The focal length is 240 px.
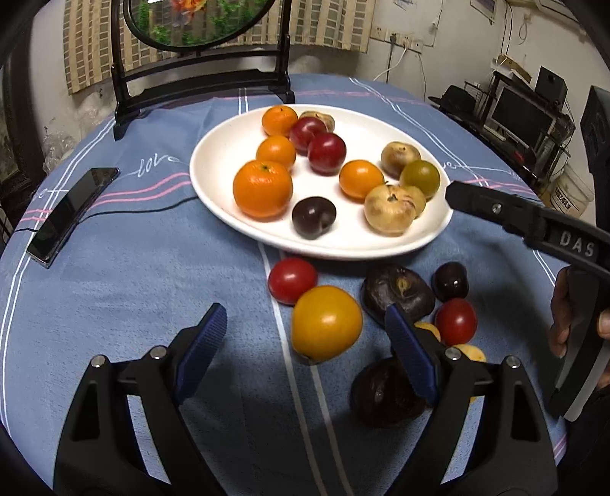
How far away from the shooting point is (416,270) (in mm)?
168

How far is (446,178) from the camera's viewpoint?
7.98 inches

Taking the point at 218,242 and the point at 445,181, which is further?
the point at 445,181

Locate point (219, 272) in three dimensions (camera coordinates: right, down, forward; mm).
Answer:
(-58, 21, 151)

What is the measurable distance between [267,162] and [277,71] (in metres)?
0.369

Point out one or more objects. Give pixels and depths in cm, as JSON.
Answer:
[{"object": "yellow tomato", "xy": [326, 323], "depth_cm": 10.3}, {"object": "counter", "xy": [114, 275], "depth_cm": 13.6}, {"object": "dark fruit", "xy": [385, 393], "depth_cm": 9.1}]

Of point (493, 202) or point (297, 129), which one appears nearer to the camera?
point (493, 202)

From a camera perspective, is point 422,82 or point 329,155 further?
point 422,82

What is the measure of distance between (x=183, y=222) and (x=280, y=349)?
0.418ft

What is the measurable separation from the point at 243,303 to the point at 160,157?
0.201 meters

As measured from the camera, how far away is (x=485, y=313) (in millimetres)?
141

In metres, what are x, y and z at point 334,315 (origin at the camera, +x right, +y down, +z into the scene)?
(0.014, 0.034, 0.105)

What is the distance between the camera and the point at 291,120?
249mm

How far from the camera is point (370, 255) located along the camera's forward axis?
13.1 cm

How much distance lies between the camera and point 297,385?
0.111m

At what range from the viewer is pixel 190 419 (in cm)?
8.8

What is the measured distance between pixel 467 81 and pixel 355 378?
1.703m

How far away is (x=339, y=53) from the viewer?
0.849m
